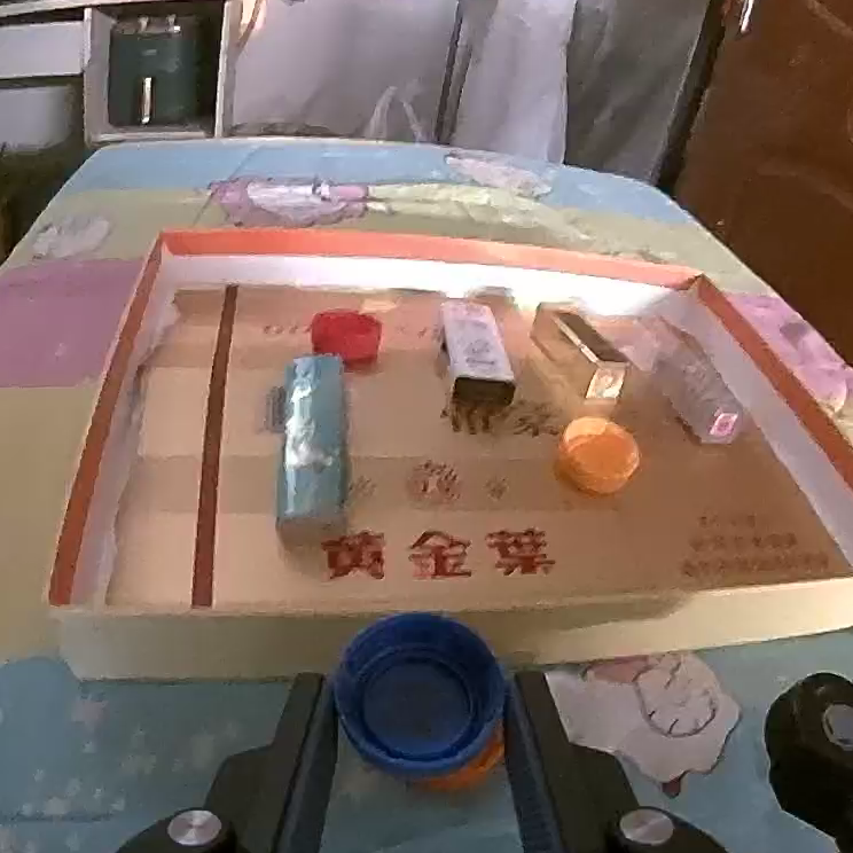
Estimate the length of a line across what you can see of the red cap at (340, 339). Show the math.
Physical size ~ 3.0 cm
Edge pixels: (310, 337), (382, 343)
Apparent size = sqrt((382 - 310)**2 + (343 - 337)**2) = 72 px
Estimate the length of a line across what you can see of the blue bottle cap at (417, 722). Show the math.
Physical size ~ 3.0 cm
Edge pixels: (417, 613), (417, 782)
Apparent size = 782 - 613 = 169 px
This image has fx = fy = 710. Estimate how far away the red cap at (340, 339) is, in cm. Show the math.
Distance from the camera = focal length * physical size / apparent size = 710 * 3.0 / 72 = 29.6 cm
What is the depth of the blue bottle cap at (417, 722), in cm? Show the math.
Distance from the camera = focal length * physical size / apparent size = 710 * 3.0 / 169 = 12.6 cm
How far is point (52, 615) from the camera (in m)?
0.15
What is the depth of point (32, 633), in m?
0.18
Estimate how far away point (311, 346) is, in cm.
29.7
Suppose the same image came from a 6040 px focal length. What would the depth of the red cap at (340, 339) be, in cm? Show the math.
Distance from the camera = focal length * physical size / apparent size = 6040 * 3.0 / 72 = 251.7 cm
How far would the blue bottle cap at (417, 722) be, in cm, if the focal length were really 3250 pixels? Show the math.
Distance from the camera = focal length * physical size / apparent size = 3250 * 3.0 / 169 = 57.7 cm
